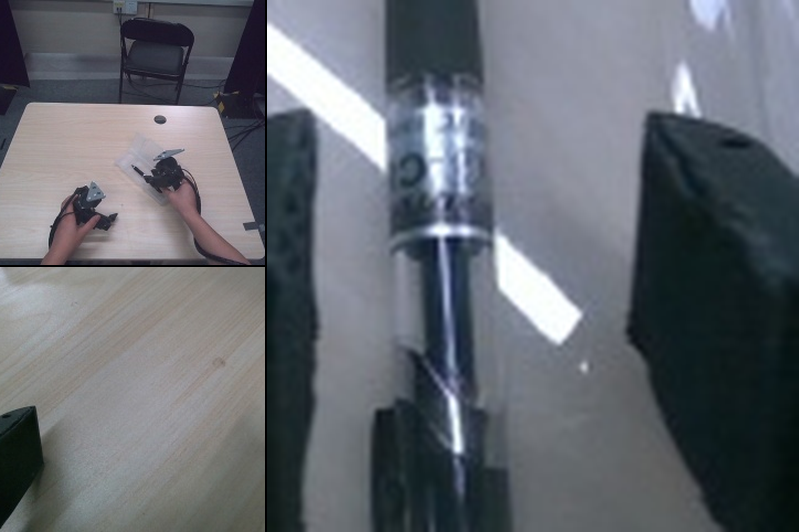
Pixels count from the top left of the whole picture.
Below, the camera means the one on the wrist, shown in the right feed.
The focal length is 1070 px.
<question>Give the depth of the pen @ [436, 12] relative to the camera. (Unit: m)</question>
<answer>0.126</answer>
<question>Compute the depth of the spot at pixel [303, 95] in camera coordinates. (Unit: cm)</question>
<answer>13.3</answer>
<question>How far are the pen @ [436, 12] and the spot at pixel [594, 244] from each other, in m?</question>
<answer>0.033</answer>
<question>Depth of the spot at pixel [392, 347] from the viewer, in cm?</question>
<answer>12.4</answer>
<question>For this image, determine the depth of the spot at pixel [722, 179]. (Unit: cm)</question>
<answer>8.8</answer>
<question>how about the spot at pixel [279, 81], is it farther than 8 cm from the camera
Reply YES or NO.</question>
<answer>YES</answer>
